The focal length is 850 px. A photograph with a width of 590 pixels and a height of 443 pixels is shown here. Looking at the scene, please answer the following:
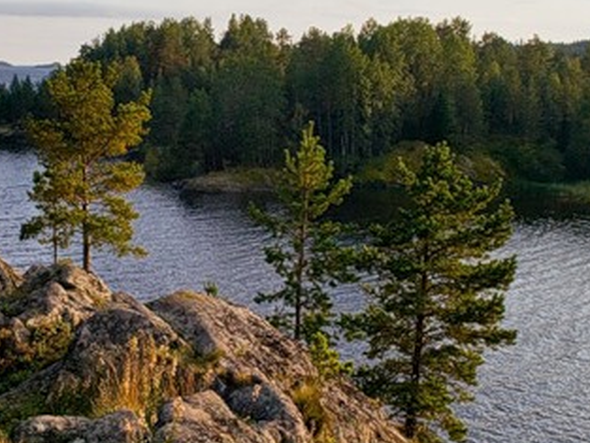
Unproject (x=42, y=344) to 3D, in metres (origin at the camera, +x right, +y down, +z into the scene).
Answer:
(-5.40, 2.63, 17.69)

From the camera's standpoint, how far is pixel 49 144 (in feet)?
120

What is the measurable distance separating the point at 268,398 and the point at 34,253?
5022 centimetres

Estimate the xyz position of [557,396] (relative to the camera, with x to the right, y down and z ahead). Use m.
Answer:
(12.08, 8.23, 41.69)

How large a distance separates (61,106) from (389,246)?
1559 cm

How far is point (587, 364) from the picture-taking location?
4546 centimetres

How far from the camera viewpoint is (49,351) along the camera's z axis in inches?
688

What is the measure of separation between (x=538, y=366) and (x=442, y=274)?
48.9 ft

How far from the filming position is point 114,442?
10.6 metres

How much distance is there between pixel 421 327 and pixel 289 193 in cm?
995

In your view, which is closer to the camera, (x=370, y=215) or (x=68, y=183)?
(x=68, y=183)

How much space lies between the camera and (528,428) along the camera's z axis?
38.4m

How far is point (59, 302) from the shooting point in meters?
19.4

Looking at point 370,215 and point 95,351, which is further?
point 370,215

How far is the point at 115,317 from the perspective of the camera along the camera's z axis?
15503 mm

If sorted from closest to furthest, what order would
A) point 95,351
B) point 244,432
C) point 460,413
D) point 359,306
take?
point 244,432 < point 95,351 < point 460,413 < point 359,306

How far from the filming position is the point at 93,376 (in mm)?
14301

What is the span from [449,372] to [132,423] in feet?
79.1

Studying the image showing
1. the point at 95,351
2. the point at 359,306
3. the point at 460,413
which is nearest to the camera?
the point at 95,351

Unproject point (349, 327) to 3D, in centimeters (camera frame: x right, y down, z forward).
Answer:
(207, 420, 3427)

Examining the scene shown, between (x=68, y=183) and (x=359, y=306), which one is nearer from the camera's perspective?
(x=68, y=183)

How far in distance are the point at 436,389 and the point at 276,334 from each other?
52.3 feet

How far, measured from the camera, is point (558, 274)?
6227 centimetres
